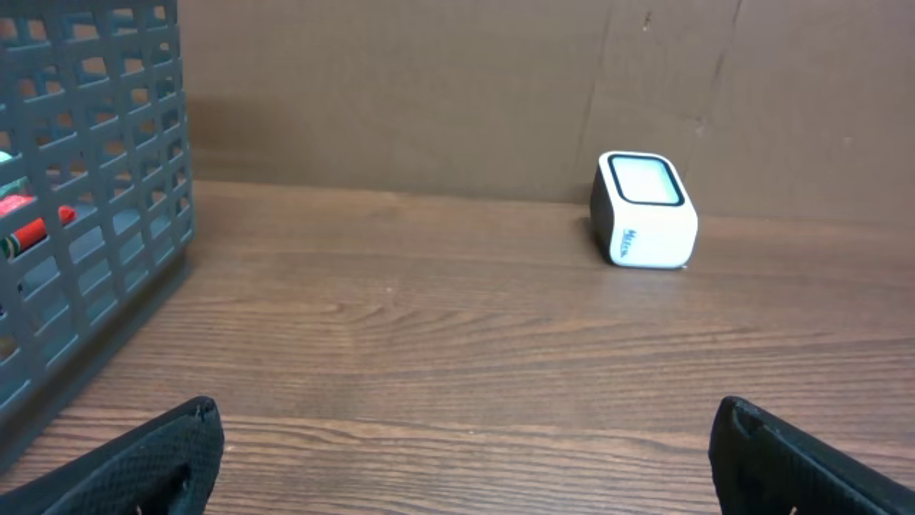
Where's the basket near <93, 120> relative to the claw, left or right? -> From the hand's current position, the basket near <93, 120> is to the left.
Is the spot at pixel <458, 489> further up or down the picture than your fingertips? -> The spot at pixel <458, 489> is further down in the picture.
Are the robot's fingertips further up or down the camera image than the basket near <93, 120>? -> The robot's fingertips are further down in the camera image.
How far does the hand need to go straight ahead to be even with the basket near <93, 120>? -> Projected onto the approach axis, the distance from the fingertips to the basket near <93, 120> comes to 0.210 m.
